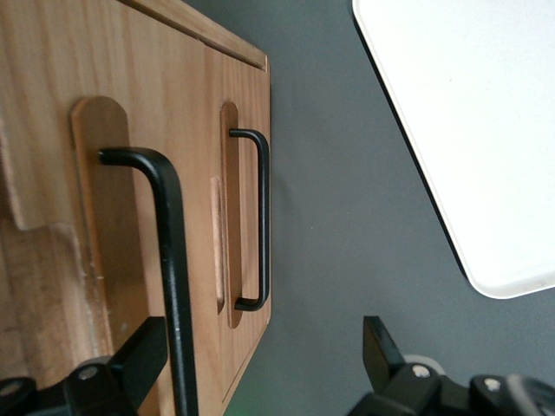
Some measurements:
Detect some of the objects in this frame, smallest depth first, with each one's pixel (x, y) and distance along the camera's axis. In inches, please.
- wooden cabinet: [80, 270], 5.6 in
- white tray: [470, 84], 13.3 in

